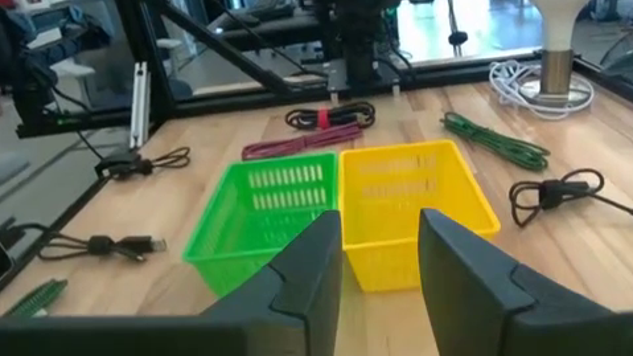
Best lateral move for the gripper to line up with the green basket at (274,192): left.
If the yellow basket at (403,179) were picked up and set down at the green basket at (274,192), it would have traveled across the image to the left.
